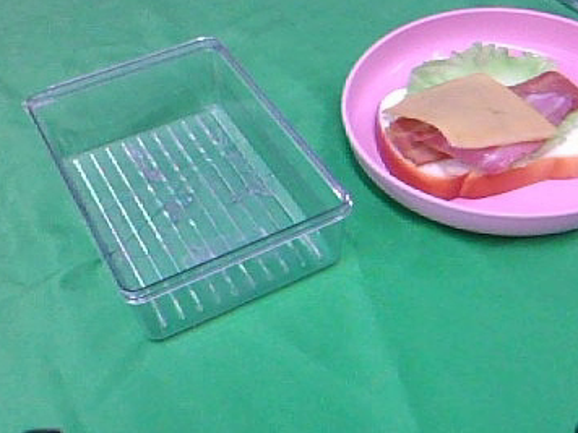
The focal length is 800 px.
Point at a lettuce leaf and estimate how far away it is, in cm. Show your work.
Pixel: (491, 59)
Edges: (413, 70), (547, 59)
Size in pixels = √((547 - 413)² + (70 - 59)²) = 134 px
Real size ≈ 9.2 cm
Distance from the camera = focal length · real size / size in pixels = 800 · 9.2 / 134 = 54.9 cm
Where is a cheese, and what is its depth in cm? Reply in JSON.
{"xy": [473, 111], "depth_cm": 50.7}
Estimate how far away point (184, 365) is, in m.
0.43
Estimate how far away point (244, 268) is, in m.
0.43
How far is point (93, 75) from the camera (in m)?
0.52
